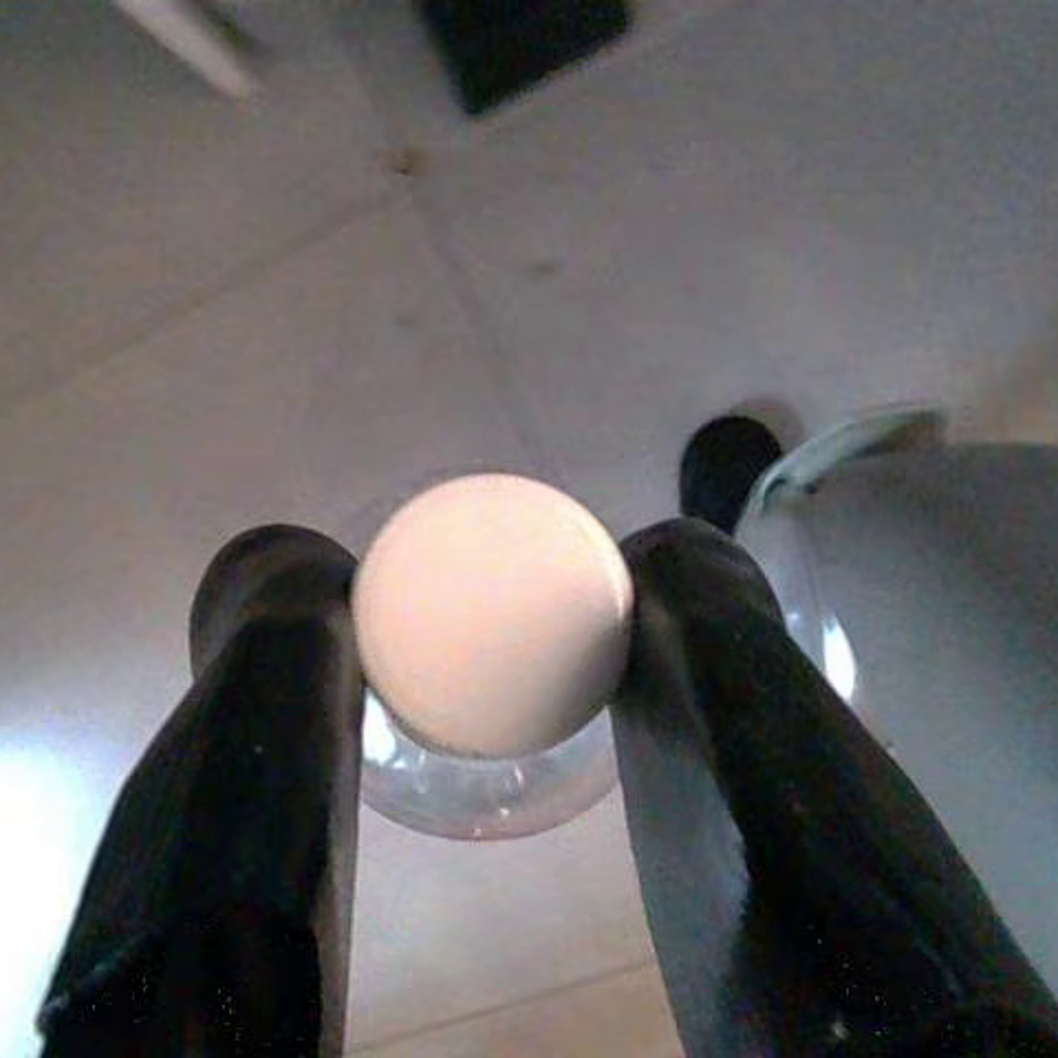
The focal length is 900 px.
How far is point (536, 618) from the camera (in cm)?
8.6
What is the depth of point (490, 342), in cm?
63.6
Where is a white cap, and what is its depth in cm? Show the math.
Pixel: (492, 589)
Edges: (492, 474), (492, 757)
Size in the image = 757 - 474 = 283 px
Actual size ≈ 2.7 cm
Distance = focal length × actual size / size in the image = 900 × 2.7 / 283 = 8.6 cm
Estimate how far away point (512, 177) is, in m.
0.615
